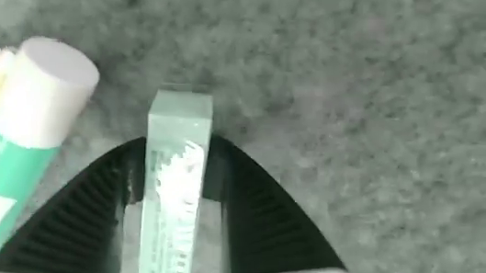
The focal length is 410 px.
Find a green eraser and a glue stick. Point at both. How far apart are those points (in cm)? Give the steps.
Green eraser: at (173, 195), depth ≈ 11.9 cm
Glue stick: at (12, 149), depth ≈ 11.3 cm
Gap across the image ≈ 4.5 cm
Depth gap = 11.9 − 11.3 = 0.6 cm
Total distance = √(gap across the image² + depth gap²) = √(4.5² + 0.6²) = 4.5 cm
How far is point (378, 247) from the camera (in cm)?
13.7
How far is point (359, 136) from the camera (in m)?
0.122
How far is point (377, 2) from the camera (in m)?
0.107
